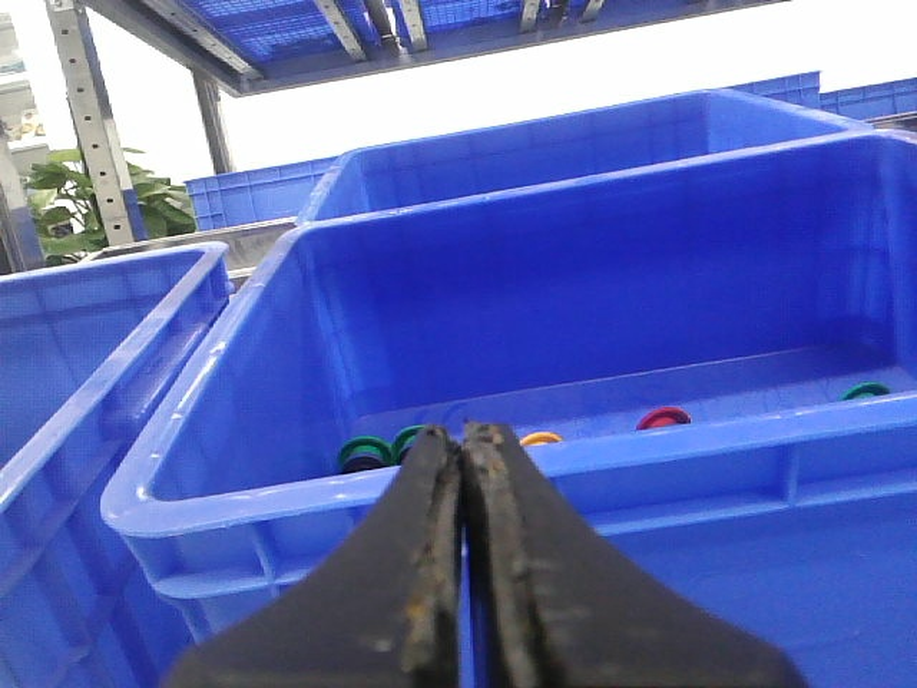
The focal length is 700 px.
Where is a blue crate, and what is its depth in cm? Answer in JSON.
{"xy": [677, 128], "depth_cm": 79.5}
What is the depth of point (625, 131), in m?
0.797
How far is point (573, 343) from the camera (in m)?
0.535
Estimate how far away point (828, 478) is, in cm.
21.6
